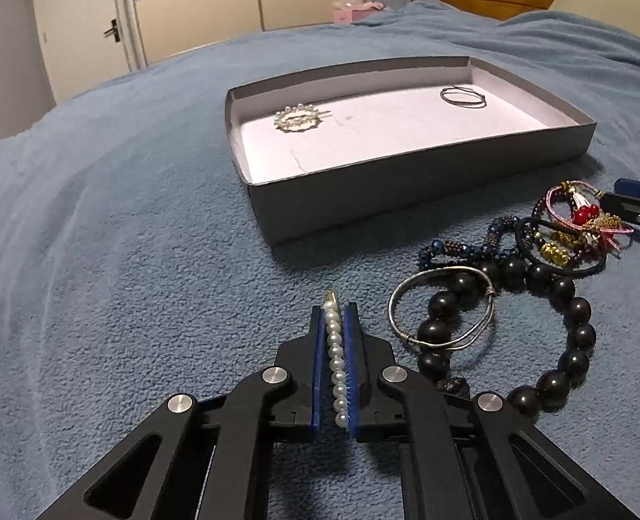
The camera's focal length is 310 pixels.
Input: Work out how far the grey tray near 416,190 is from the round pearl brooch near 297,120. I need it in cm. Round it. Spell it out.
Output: Fourteen centimetres
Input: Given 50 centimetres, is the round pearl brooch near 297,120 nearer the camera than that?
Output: Yes
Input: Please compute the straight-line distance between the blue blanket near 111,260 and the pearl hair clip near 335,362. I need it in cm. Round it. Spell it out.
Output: Fourteen centimetres
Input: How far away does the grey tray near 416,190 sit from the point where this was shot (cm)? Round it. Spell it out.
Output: Sixteen centimetres
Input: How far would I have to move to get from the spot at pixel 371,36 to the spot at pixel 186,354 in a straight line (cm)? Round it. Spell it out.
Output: Ninety-eight centimetres
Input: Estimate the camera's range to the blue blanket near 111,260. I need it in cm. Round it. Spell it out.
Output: Fifteen centimetres
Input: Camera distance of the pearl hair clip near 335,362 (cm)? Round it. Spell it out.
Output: Ten centimetres
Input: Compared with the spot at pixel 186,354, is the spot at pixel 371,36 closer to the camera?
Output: No
